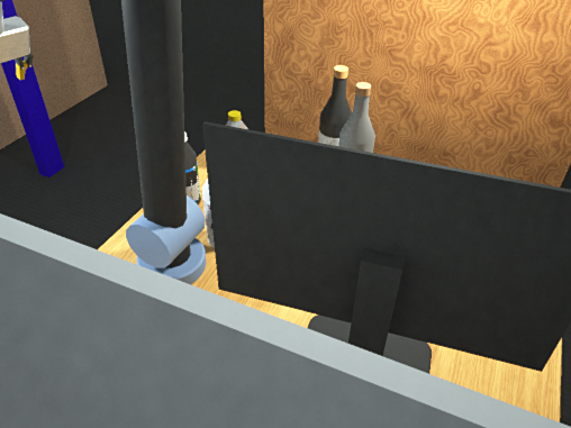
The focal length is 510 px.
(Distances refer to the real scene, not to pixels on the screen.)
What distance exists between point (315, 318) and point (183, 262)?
0.909 feet

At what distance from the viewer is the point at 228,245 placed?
76.7 cm

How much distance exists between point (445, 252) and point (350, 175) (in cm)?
16.1

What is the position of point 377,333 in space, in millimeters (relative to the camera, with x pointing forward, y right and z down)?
(747, 135, 175)

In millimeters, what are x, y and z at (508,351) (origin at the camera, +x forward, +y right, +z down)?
(725, 320, 197)

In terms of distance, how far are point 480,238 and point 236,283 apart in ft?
1.259

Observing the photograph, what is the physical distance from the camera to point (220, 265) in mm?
802

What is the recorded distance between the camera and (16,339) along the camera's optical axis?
0.503m

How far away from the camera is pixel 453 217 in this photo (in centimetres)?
61.1

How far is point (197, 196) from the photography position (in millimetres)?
1172

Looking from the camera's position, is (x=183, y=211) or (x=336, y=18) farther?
(x=336, y=18)

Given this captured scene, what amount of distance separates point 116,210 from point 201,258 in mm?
1353

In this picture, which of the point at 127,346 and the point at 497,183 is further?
the point at 497,183

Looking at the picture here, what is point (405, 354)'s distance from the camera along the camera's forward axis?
34.42 inches

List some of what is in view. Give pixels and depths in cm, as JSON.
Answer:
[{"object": "monitor", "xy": [417, 219], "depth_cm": 63.0}]

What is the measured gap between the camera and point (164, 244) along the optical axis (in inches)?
35.59

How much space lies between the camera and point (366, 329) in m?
0.750

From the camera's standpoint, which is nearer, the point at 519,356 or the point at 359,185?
the point at 359,185
